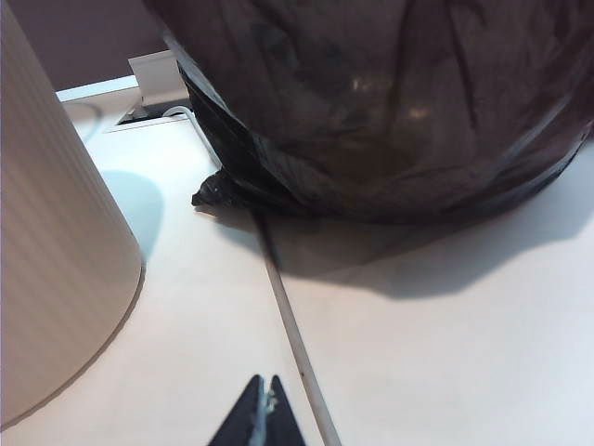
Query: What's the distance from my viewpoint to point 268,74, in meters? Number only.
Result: 0.172
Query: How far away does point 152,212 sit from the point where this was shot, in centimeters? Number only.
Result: 37.7
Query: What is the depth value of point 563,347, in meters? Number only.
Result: 0.197
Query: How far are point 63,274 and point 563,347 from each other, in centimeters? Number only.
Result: 25.6
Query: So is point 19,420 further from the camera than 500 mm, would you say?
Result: No
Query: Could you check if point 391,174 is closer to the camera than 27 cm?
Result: Yes
